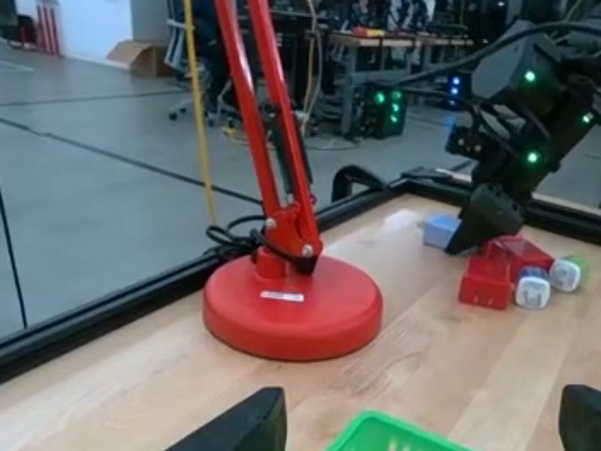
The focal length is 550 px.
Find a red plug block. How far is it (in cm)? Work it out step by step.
Position in the image: (489, 270)
Endpoints: (466, 269), (513, 279)
Size in the image = sqrt((513 - 466)^2 + (279 - 269)^2) = 48 px
Actual size: about 4.4 cm
Depth = focal length * actual size / size in the image = 550 * 4.4 / 48 = 50.4 cm
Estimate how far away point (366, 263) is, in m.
0.571
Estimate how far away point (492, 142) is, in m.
0.556
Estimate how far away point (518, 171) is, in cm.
56.0
